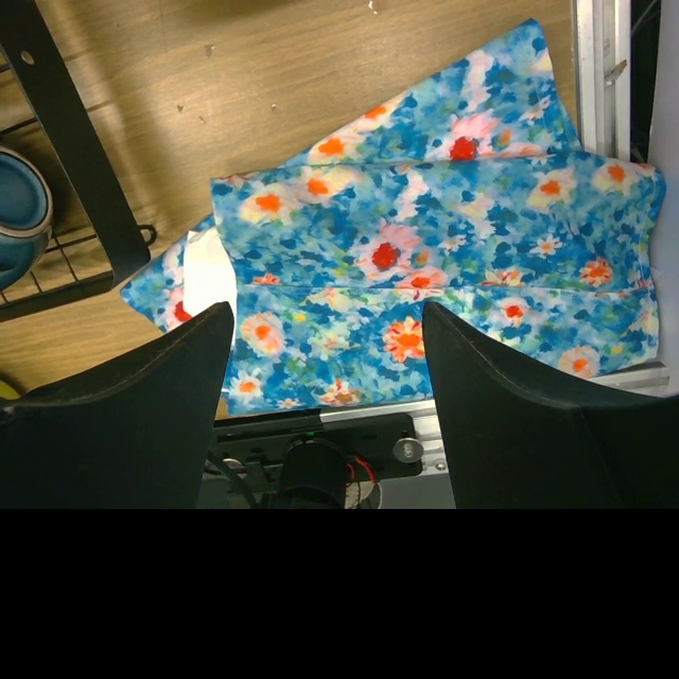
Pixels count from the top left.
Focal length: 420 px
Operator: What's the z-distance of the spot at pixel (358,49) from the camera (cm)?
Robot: about 28.7 cm
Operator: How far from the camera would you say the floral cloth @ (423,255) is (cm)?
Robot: about 31.7 cm
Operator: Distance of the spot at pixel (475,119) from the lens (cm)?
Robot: about 28.9 cm
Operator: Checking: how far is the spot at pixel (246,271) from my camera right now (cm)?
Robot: about 33.3 cm
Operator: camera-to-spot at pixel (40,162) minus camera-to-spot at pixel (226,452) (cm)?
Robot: about -9.1 cm
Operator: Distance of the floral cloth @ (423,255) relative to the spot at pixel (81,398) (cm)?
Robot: about 27.0 cm
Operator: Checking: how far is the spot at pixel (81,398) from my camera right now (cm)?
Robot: about 7.0 cm
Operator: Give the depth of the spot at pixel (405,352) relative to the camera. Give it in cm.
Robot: about 34.7 cm
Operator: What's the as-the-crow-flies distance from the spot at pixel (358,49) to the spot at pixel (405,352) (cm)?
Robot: about 23.5 cm
